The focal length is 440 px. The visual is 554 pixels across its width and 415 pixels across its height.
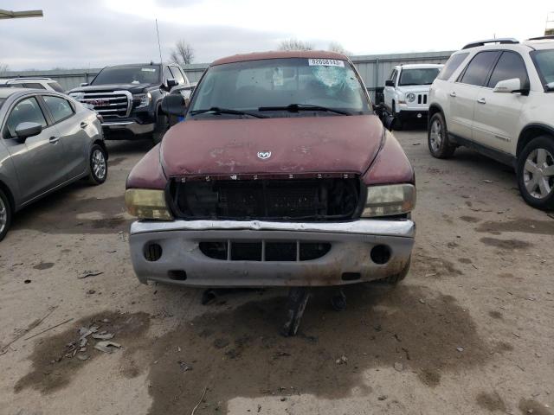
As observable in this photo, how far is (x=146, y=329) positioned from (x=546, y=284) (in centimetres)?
315

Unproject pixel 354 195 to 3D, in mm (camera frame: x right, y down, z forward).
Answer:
(497, -75, 2820)

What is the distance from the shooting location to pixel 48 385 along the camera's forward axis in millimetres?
2635

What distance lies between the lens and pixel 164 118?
10.2 metres

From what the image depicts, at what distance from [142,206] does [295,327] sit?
50.9 inches

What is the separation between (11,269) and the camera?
14.1 feet

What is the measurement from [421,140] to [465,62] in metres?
3.42

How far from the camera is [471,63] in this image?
7176mm

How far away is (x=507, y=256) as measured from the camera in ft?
13.5

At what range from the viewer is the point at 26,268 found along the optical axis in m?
4.29

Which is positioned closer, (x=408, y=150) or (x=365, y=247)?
(x=365, y=247)

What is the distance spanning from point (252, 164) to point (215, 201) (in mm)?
389

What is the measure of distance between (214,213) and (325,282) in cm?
86

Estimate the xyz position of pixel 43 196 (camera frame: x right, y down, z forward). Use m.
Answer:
(-3.06, -0.14, 5.77)

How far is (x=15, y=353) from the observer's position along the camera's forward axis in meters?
2.95

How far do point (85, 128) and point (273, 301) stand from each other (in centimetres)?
494

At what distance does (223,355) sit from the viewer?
2.81 meters

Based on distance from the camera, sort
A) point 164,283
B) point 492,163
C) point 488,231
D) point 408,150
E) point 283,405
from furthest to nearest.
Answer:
1. point 408,150
2. point 492,163
3. point 488,231
4. point 164,283
5. point 283,405

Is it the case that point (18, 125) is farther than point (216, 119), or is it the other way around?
point (18, 125)

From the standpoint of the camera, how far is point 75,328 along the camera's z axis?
10.5 feet

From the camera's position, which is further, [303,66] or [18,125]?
[18,125]

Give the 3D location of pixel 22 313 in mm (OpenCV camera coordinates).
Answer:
(-1999, 831, 3447)

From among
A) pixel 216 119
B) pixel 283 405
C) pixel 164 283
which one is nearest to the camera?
pixel 283 405
